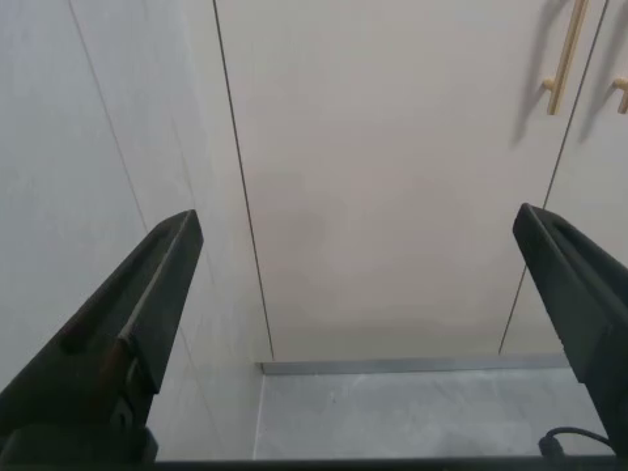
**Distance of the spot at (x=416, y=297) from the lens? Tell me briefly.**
Looks like 66.2 cm.

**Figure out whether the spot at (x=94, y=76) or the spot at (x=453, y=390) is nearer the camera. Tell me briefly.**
The spot at (x=94, y=76) is in front.

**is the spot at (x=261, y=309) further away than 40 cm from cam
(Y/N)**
Y

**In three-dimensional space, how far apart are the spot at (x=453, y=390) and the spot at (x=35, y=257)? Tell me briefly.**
About 79.1 cm apart.

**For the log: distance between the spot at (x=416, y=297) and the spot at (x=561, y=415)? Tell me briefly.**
Approximately 39.4 cm.

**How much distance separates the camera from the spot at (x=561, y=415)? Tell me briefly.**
That's 76.3 cm.

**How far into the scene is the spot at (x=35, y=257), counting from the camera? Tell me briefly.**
I'd say 18.8 cm.

